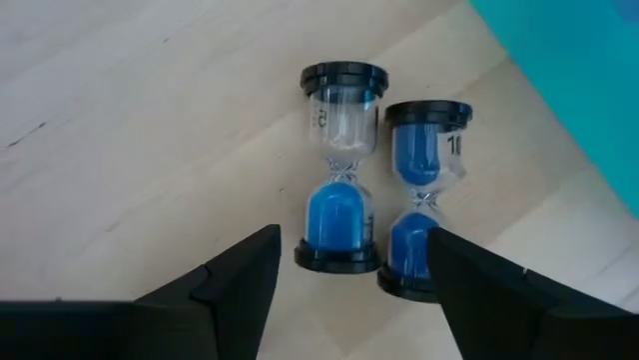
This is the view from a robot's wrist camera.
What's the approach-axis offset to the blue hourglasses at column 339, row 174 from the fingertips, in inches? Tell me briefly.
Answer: Approx. 2.8 in.
